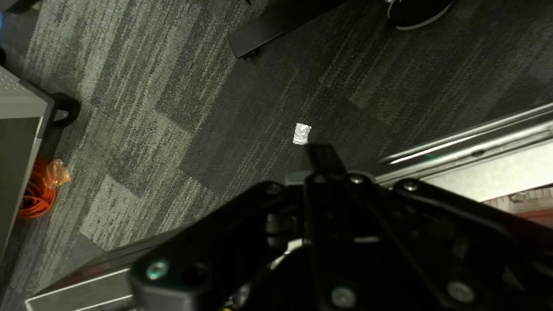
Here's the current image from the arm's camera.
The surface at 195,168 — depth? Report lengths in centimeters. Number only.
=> 103.4
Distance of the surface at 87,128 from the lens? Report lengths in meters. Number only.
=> 1.146
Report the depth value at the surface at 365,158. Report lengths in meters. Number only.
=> 0.900
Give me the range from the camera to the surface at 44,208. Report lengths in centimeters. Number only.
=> 123.0
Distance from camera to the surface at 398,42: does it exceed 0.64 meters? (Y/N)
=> Y.
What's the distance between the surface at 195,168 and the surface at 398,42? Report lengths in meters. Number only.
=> 0.708
